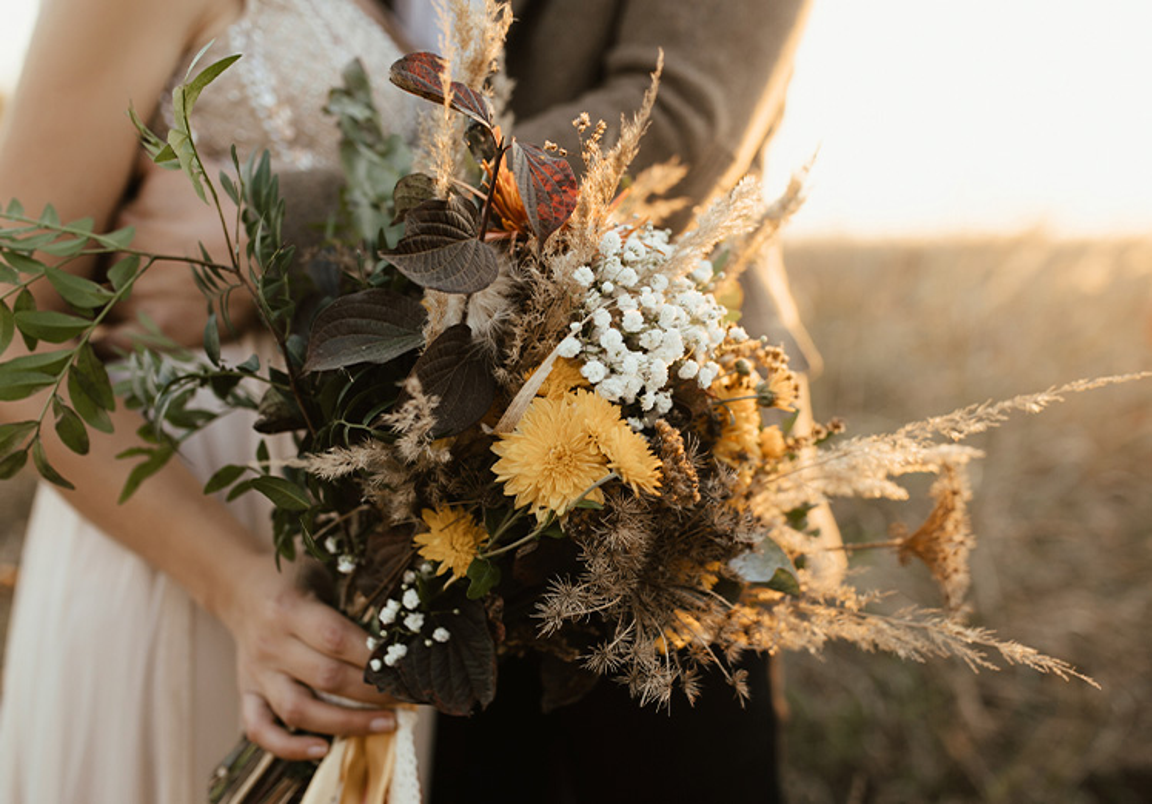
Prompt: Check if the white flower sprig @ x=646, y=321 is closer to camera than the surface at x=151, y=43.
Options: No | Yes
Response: Yes

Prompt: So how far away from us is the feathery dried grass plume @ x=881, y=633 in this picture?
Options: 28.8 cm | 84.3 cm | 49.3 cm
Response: 49.3 cm

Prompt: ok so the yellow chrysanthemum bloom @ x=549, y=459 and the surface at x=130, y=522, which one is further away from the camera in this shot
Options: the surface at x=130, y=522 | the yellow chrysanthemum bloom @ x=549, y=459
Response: the surface at x=130, y=522

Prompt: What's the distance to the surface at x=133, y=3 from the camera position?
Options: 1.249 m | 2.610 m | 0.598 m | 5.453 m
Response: 0.598 m

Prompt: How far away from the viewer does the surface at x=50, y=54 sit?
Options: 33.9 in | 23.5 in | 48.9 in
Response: 23.5 in

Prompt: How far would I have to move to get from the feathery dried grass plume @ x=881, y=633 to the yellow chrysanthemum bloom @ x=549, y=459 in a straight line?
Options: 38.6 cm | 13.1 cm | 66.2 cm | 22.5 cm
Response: 22.5 cm

